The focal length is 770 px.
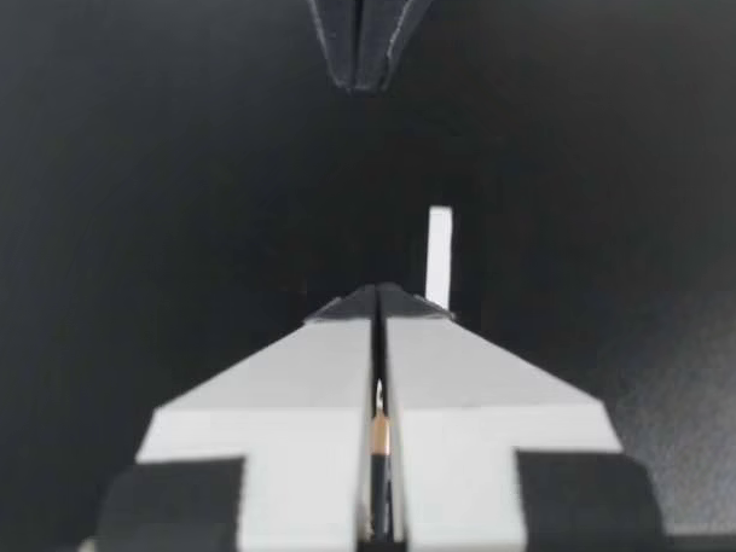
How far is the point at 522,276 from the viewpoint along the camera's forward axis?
0.320 m

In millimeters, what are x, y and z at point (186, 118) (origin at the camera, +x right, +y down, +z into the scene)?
(-82, -71, 350)

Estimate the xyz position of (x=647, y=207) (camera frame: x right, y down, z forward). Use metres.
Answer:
(0.121, -0.030, 0.331)

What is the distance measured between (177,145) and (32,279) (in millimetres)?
84

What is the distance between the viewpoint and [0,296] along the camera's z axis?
320 millimetres

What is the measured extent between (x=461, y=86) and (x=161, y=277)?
6.29 inches

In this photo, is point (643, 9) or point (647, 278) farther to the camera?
point (643, 9)

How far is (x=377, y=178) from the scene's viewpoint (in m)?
0.338

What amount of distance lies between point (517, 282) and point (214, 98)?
16.1 cm

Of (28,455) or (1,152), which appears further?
(1,152)

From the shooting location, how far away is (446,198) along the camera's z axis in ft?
1.094

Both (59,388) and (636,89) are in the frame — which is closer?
(59,388)

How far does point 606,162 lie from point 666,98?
47 millimetres

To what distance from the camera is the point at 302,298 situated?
1.041ft

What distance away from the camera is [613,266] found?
321mm

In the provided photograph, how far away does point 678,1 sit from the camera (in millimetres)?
373

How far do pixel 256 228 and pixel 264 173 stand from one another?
0.027m

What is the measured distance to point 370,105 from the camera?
35.2cm

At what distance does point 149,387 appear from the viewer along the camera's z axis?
0.305 meters

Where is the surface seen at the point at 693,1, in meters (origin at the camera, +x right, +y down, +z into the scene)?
(0.160, -0.135, 0.372)

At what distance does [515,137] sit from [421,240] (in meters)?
0.068
